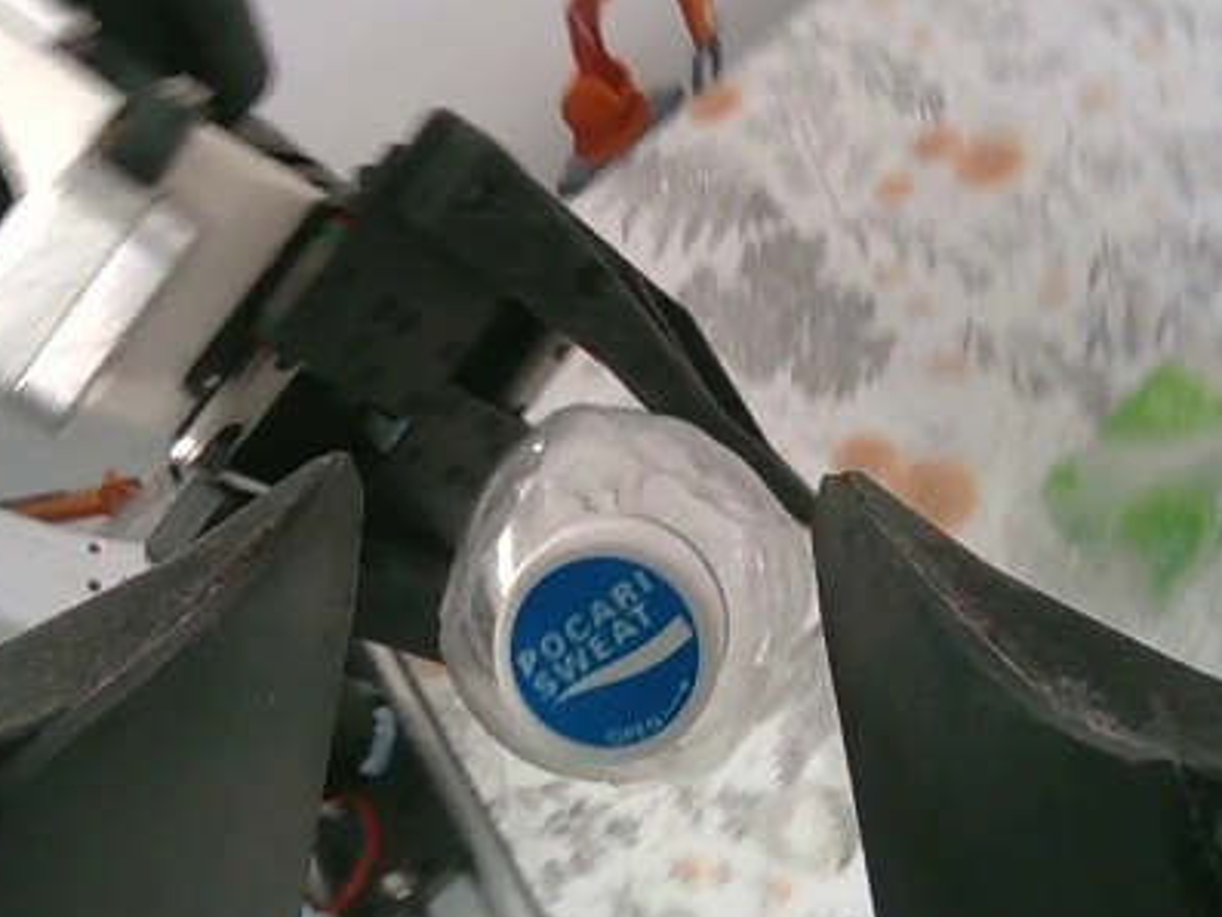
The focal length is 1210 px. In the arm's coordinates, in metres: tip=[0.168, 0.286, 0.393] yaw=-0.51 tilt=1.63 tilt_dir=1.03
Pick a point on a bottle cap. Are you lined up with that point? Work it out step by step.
Bottle cap: pixel (611, 626)
Where the gripper would land if lowered straight down: (614, 527)
Offset right in the image ≈ -0.003 m
Offset up in the image ≈ -0.011 m
Image right, in the arm's axes = (cos(yaw), sin(yaw)) = (cos(-0.51), sin(-0.51)) = (0.873, -0.488)
Image up, in the arm's axes = (-sin(yaw), cos(yaw)) = (0.488, 0.873)
Move = offset right × image right + offset up × image up = -0.003 × (0.873, -0.488) + (-0.011) × (0.488, 0.873) = (-0.008, -0.008) m
New position = tip + move = (0.168, 0.286) + (-0.008, -0.008) = (0.160, 0.278) m
Distance to move = √((-0.008)² + (-0.008)²) = 0.011 m
Lined up (within 0.02 m)? 0.011 < 0.02, so yes
